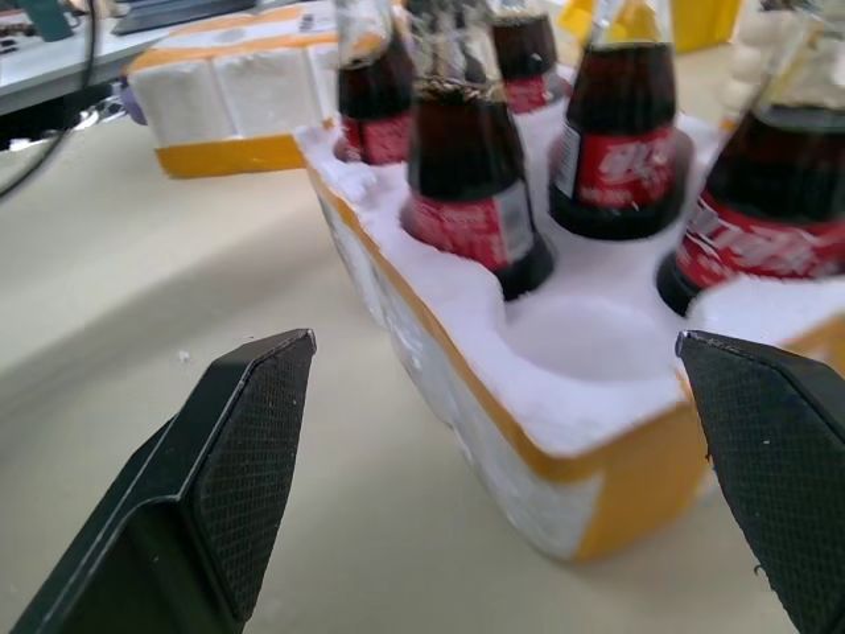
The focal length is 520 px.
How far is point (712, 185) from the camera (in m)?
0.17
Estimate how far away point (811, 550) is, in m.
0.07
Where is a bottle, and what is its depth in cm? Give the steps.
Pixel: (470, 204)
Edges: (408, 163), (517, 136)
Apparent span = sqrt((517 - 408)^2 + (163 - 136)^2) = 112 px
True span: about 4.3 cm
Distance = focal length * true span / apparent span = 520 * 4.3 / 112 = 20.0 cm
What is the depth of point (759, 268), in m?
0.17
